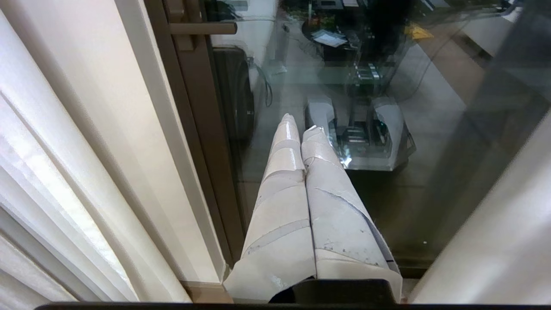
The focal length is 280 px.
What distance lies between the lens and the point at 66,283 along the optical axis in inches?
30.14

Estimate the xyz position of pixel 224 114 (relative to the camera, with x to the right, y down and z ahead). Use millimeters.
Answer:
(-128, -115, 686)

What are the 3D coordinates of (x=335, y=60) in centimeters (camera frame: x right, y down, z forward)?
(12.6, -21.8, 60.5)

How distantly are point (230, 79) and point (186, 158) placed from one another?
0.239m

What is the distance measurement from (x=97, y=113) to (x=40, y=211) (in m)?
0.246

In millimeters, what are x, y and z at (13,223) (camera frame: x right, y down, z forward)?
(-596, 139, 623)

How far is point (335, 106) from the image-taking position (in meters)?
0.682

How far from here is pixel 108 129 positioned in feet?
1.920

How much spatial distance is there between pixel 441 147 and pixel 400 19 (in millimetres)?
387

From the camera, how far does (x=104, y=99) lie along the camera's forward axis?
0.539 metres

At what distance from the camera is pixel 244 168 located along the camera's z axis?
2.689 feet

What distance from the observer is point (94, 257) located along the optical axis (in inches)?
27.65

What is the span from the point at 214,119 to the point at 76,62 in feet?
0.947

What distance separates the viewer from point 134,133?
0.597 metres

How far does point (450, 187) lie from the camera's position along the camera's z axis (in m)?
0.873

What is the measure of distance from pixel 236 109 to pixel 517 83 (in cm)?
64.8

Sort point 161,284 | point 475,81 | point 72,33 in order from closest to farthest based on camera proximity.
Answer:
point 72,33 < point 475,81 < point 161,284

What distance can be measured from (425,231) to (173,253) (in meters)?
0.917

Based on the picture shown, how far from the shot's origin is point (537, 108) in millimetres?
671

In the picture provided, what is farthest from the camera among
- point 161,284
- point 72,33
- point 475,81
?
point 161,284

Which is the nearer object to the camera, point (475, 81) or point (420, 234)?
point (475, 81)

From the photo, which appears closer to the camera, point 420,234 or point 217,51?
point 217,51

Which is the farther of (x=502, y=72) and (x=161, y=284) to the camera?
(x=161, y=284)
